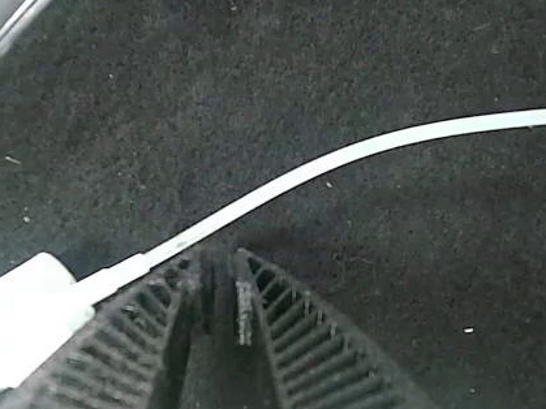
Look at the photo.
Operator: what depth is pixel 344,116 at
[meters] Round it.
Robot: 0.14 meters
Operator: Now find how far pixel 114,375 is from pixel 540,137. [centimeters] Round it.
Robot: 11 centimeters
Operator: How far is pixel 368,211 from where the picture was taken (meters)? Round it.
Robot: 0.14 meters
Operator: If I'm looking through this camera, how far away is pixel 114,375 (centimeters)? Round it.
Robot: 9 centimeters
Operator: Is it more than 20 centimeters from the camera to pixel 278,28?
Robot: no
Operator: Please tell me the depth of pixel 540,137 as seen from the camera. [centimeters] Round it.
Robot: 14 centimeters
